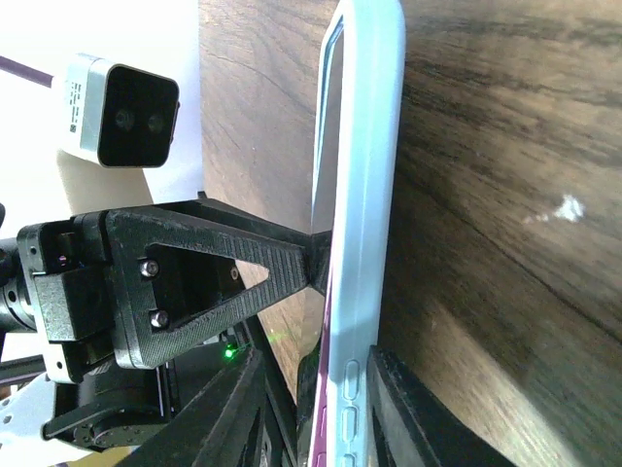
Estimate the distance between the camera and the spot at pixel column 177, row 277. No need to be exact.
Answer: 6 inches
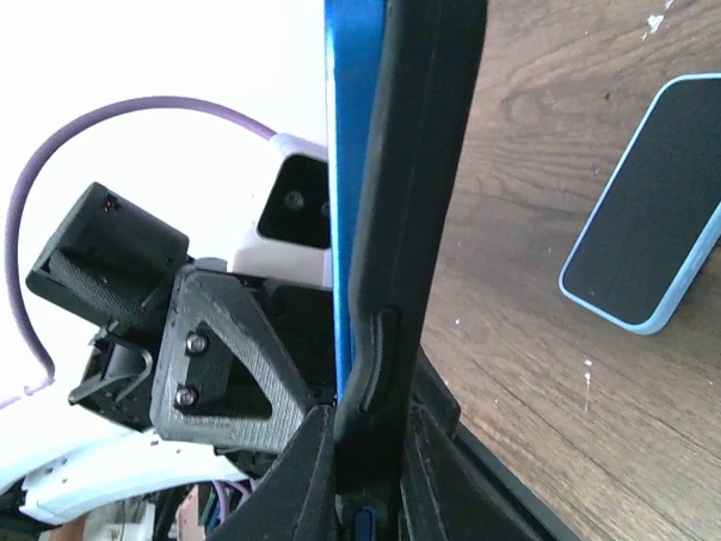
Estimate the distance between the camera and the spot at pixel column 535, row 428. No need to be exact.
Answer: 12 inches
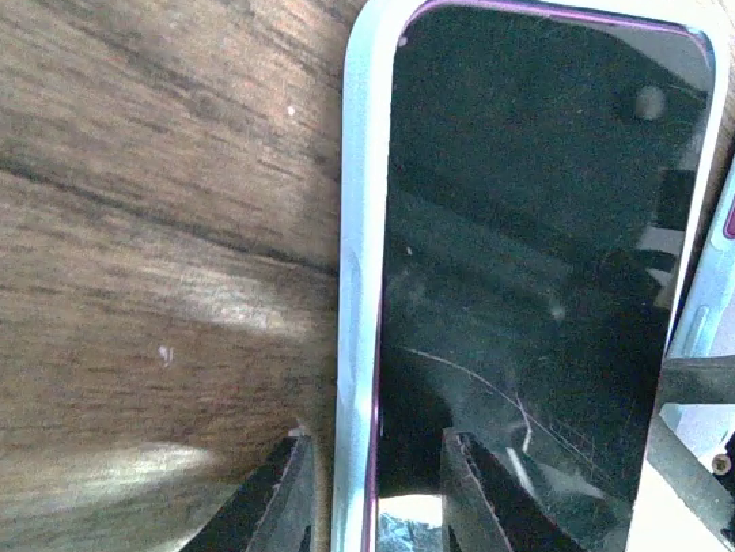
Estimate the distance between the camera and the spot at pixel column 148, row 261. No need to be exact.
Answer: 3 inches
